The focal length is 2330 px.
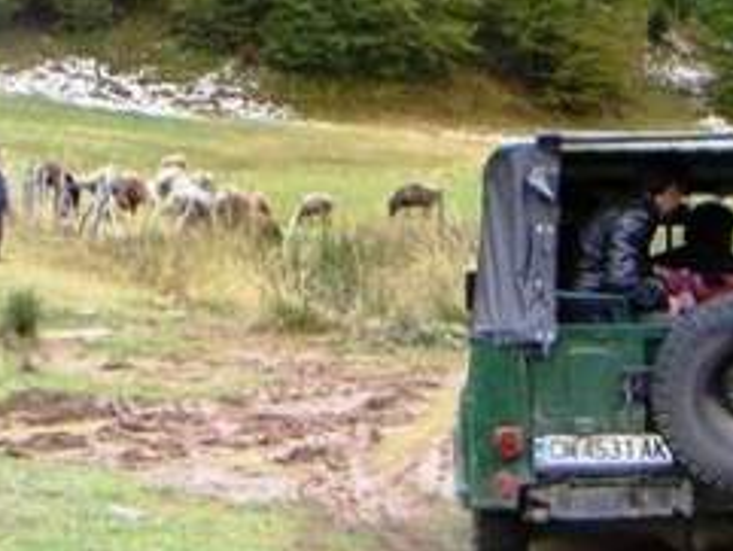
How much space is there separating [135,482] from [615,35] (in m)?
67.1

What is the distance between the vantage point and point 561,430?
9343mm

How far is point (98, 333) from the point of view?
20829mm

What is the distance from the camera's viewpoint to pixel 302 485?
44.8ft

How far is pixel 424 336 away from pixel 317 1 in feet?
188

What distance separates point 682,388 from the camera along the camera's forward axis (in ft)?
29.4

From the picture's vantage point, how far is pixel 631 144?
10.2m

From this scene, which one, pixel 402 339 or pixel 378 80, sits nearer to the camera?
pixel 402 339

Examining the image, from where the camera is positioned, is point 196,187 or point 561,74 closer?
point 196,187

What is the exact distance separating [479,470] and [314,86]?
2648 inches

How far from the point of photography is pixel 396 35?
76661 millimetres

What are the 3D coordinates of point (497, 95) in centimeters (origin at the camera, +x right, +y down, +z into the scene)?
(445, -611, 7959)

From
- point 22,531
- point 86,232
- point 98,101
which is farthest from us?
point 98,101

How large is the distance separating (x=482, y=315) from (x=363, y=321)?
11614 millimetres

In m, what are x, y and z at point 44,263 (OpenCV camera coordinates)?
(-3.71, -0.14, 26.77)

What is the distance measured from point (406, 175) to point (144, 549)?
3506 cm

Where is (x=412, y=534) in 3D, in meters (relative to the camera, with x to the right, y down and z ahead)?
(0.24, 1.35, 12.15)

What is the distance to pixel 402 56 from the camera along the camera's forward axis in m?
77.4

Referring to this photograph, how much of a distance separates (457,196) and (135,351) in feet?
63.1

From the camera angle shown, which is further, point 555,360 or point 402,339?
point 402,339

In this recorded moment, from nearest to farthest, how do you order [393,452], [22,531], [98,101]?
[22,531]
[393,452]
[98,101]

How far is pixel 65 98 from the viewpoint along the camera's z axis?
65875 mm

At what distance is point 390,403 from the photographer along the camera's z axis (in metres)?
17.0
